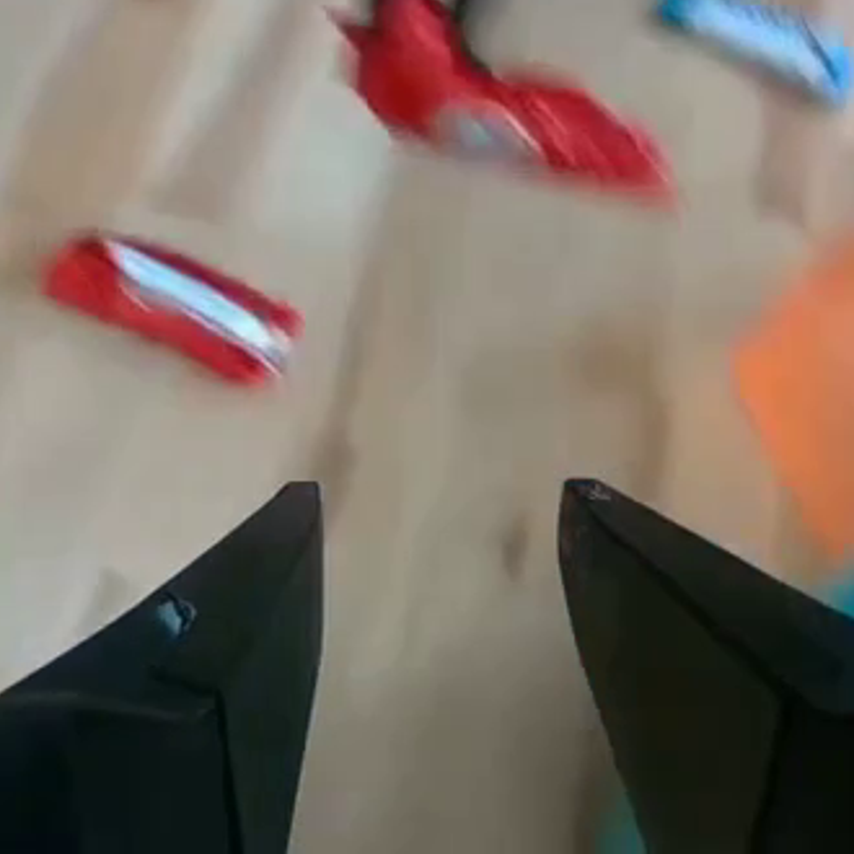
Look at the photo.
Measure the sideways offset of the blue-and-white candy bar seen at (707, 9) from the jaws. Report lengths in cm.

13.3 cm right

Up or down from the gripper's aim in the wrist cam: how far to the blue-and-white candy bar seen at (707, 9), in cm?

8.0 cm up

